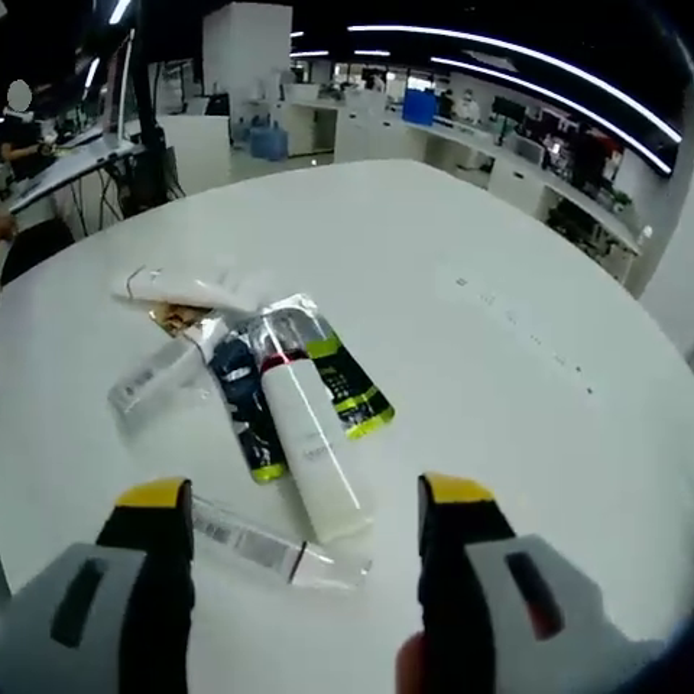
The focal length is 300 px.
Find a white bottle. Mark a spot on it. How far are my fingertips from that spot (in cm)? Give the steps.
Where the fingertips would meet: at (329, 469), depth ≈ 12.8 cm
White bottle: at (317, 448), depth ≈ 17.0 cm
Forward = object depth - fingertip depth = 17.0 - 12.8 = 4.2 cm
Right of the fingertips ≈ -0.3 cm
Down from the fingertips ≈ 0.5 cm
Distance = √(forward² + right² + down²) = √(4.2² + (-0.3)² + 0.5²) = 4.2 cm
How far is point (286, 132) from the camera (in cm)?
289.7
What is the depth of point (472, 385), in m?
0.250
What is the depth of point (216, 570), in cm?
14.8
